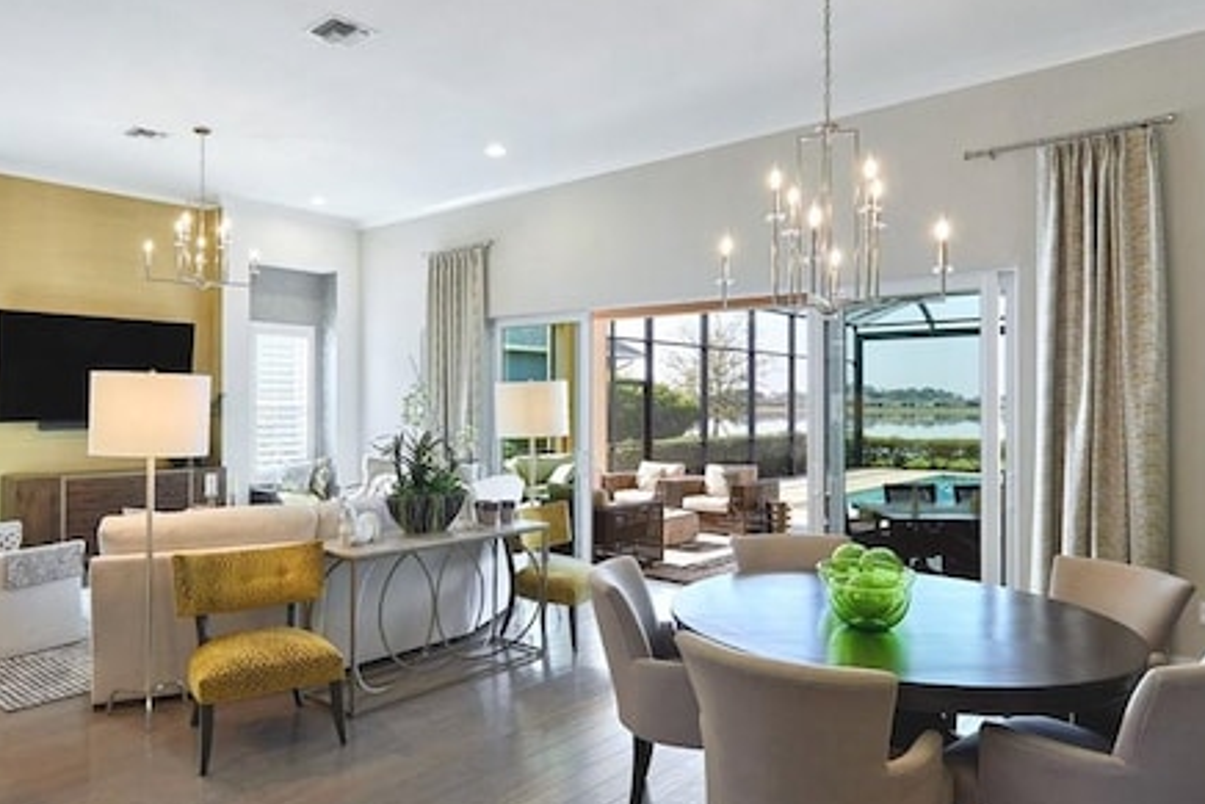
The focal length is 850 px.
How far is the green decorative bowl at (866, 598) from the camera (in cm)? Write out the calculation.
Edge pixels: (826, 595), (912, 595)
Real size ≈ 26.2 cm
Apparent size = 912 − 826 = 86 px
Depth = focal length × real size / apparent size = 850 × 26.2 / 86 = 259.0 cm
